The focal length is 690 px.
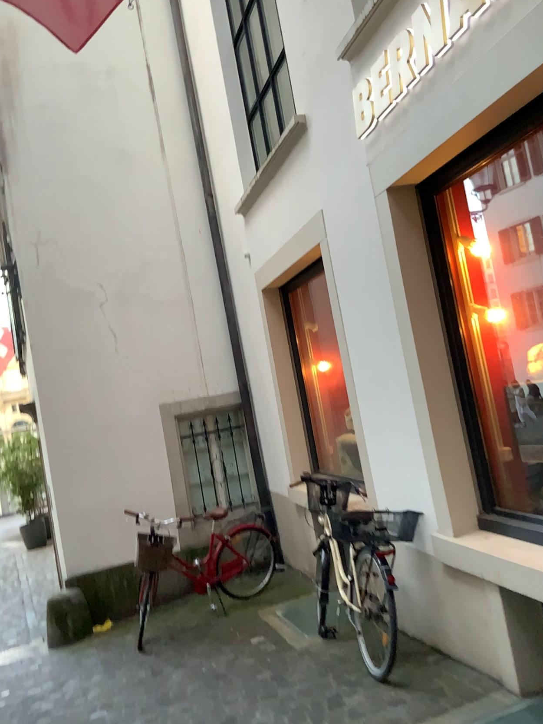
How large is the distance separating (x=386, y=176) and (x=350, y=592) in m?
2.61

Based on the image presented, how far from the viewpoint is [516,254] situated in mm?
3917

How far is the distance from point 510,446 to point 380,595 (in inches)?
46.5

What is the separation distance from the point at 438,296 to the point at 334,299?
3.77ft

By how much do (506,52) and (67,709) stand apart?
4662 mm

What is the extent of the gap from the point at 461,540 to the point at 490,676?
2.36 feet

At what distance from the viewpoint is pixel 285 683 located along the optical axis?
14.2 feet

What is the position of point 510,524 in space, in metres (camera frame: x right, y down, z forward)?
(1.20, 0.82, 3.52)

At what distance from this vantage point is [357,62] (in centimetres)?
386

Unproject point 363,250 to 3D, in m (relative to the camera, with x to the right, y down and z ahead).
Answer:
(0.56, -0.68, 4.21)

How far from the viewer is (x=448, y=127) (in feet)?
10.1

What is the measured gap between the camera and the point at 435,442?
12.2 feet

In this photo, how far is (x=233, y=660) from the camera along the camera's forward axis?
496 cm

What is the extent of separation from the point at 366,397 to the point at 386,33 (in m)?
2.19

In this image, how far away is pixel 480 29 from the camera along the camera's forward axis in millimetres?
2747

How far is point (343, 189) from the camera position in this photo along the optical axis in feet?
14.2

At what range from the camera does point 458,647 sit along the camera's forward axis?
12.8ft

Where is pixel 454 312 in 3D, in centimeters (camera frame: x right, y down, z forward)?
(100, -27, 376)
